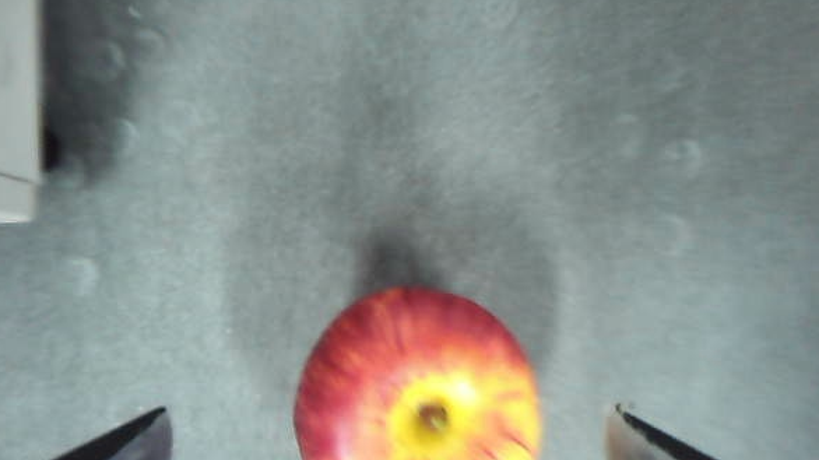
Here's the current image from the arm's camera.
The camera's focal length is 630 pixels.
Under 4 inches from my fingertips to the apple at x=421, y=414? Yep
